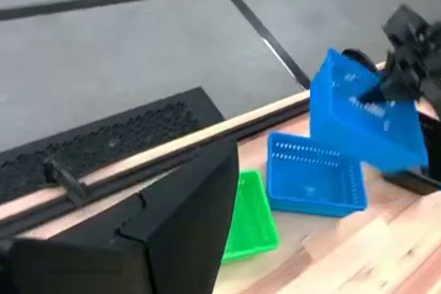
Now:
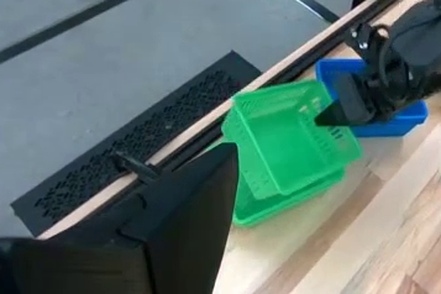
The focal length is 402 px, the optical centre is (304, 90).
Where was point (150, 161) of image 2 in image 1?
[84, 179]
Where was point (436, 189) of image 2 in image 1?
[364, 280]
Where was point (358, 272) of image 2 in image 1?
out of view
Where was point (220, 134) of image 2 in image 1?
[169, 168]
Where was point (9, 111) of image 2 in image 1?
out of view
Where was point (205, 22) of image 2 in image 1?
[181, 49]
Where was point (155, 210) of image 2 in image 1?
on the gripper
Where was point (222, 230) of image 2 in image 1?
on the gripper
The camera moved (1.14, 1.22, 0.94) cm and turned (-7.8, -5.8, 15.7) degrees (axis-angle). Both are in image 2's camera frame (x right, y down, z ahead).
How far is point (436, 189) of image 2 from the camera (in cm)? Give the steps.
Match in image 1: (364, 280)
Lens distortion: small
Without the rotation = (364, 280) rotated by (7.8, 5.8, -15.7) degrees = (443, 194)
Disparity in x = 443 - 436 = 7 px, too small to triangulate
Depth ~ 58.8 cm
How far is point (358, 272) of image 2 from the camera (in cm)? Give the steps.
Match in image 1: out of view, so can't triangulate
Depth ~ 50.7 cm
